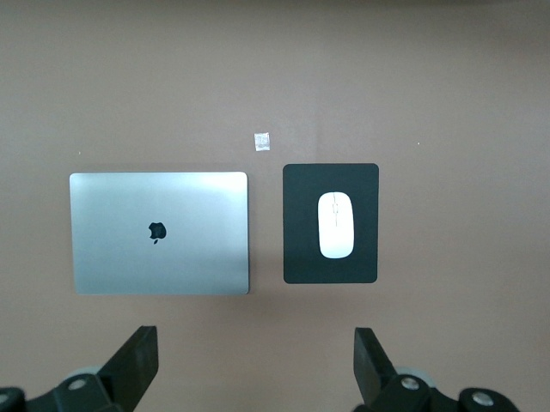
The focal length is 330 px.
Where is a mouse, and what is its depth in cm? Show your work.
Position in the image: (336, 225)
Opposite edges: (336, 192), (336, 257)
Apparent size = 257 − 192 = 65 px
Physical size ≈ 11.2 cm
Depth = focal length × physical size / apparent size = 330 × 11.2 / 65 = 56.9 cm
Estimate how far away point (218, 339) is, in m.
0.590
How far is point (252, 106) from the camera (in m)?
0.557
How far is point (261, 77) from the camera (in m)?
0.553
